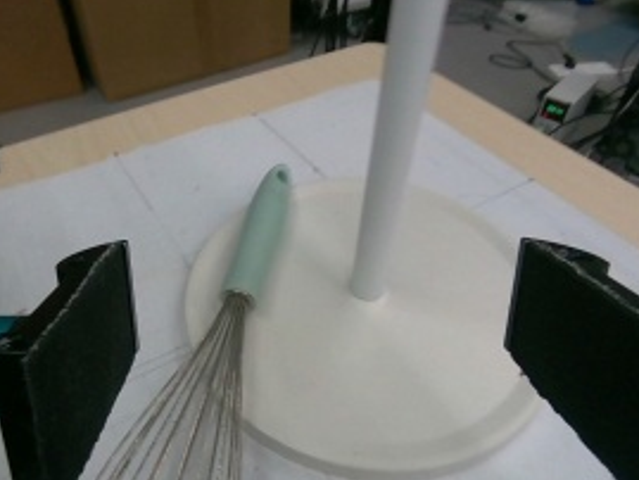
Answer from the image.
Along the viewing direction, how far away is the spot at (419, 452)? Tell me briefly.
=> Roughly 9.2 inches.
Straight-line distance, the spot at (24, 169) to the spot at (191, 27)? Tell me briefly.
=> ~61.2 inches
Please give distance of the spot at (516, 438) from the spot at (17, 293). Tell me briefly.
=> I get 11.4 inches.
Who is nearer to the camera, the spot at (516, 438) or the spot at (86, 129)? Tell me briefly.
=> The spot at (516, 438) is closer to the camera.
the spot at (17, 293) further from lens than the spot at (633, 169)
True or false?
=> False.
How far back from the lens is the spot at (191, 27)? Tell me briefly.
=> About 70.8 inches from the camera.
